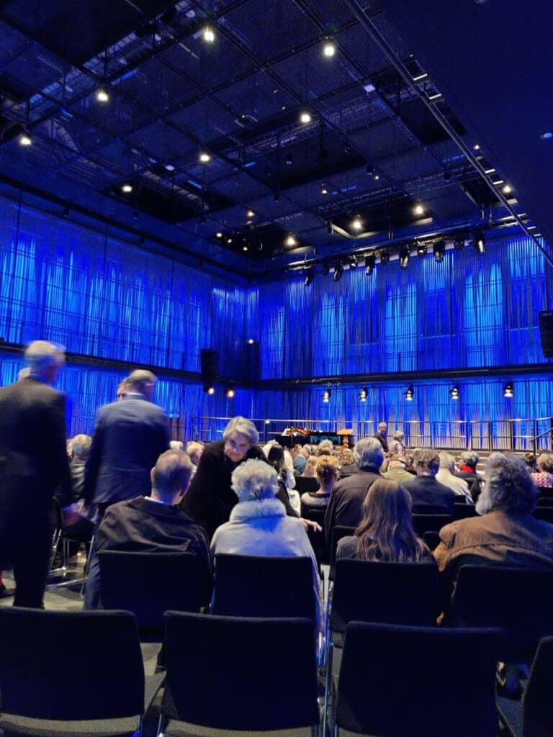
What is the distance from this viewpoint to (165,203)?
664 inches

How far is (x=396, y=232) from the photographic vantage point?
1856 centimetres

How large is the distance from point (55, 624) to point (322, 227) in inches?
664

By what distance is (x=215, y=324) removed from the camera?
2175cm

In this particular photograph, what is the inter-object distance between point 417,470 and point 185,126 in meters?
9.55

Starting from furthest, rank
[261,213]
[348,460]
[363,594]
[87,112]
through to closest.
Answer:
[261,213] > [87,112] > [348,460] > [363,594]

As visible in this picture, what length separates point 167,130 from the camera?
1220 centimetres

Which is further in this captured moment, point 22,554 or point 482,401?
point 482,401

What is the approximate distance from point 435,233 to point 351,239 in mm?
3353

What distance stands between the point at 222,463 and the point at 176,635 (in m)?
2.23

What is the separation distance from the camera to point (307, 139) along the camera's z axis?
42.7 ft

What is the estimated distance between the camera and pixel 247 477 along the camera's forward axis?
3188 millimetres

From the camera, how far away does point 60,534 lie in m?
6.76

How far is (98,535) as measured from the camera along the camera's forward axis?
3264mm

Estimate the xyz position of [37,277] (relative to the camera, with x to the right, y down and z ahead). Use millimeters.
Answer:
(-6763, -2581, 16344)

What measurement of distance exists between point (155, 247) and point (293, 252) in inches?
191

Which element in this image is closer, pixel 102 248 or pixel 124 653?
pixel 124 653

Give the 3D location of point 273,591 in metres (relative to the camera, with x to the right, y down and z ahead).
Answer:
(-0.01, 1.17, 3.02)

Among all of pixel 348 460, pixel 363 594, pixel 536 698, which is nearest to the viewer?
pixel 536 698

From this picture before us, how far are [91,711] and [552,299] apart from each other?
1762 centimetres

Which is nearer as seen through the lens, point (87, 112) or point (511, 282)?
point (87, 112)

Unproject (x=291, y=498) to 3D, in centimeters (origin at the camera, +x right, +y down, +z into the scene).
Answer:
(14, 127, 566)

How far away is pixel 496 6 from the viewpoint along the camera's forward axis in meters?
3.92
